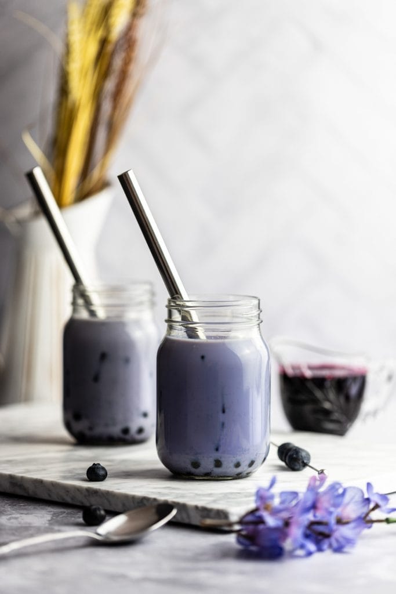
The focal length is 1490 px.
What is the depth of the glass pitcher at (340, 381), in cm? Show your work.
Edge pixels: (278, 386), (395, 386)
Physical size ≈ 9.6 cm
Size in the image = 395 − 278 = 117 px
Distance from the camera = focal length × physical size / size in the image = 1490 × 9.6 / 117 = 122.3 cm
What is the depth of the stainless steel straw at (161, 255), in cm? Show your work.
Edge pixels: (123, 172), (197, 338)
Physical size ≈ 12.7 cm
Size in the image = √((197 − 123)² + (338 − 172)²) = 182 px
Distance from the camera = focal length × physical size / size in the image = 1490 × 12.7 / 182 = 104.0 cm
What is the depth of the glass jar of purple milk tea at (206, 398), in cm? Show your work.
Edge pixels: (215, 296), (212, 479)
Physical size ≈ 12.3 cm
Size in the image = √((215 − 212)² + (479 − 296)²) = 183 px
Distance from the camera = focal length × physical size / size in the image = 1490 × 12.3 / 183 = 100.1 cm
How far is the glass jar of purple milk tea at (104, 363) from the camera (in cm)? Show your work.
Edge pixels: (109, 284), (109, 444)
Physical size ≈ 12.3 cm
Size in the image = 444 − 284 = 160 px
Distance from the camera = focal length × physical size / size in the image = 1490 × 12.3 / 160 = 114.5 cm
